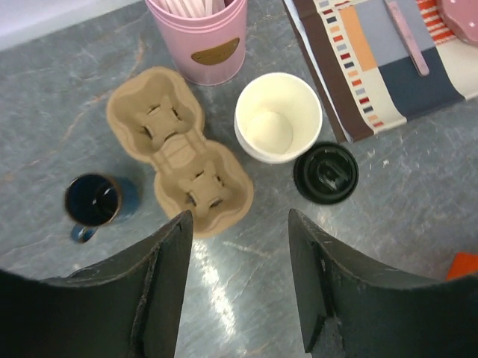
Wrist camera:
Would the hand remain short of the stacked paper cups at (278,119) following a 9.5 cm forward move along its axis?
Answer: Yep.
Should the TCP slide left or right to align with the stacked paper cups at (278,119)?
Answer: right
